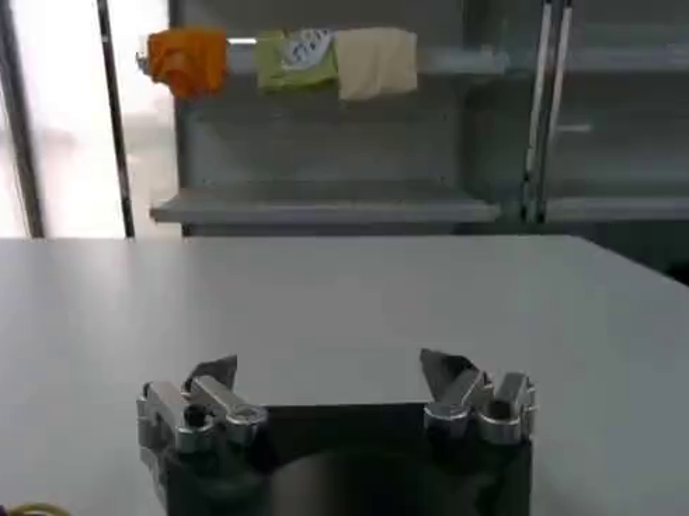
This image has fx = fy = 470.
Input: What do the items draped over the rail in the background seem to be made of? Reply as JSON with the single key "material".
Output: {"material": "fabric"}
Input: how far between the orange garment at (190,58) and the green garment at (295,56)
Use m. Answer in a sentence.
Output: The 3D distance between the orange garment at (190,58) and the green garment at (295,56) comes to 0.246 m.
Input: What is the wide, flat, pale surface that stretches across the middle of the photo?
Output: It looks like the top of a table.
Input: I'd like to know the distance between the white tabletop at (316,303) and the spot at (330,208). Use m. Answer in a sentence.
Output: The estimated distance from the spot at (330,208) to the white tabletop at (316,303) is 0.784 m.
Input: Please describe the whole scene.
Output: A robot gripper with two open jaws is at the bottom of the view, facing a large, mostly bare grey tabletop. Behind the table is a grey shelving unit with orange, yellow-green and beige cloths hanging in a row near the top. Bright light comes through glass-like panels at the left.
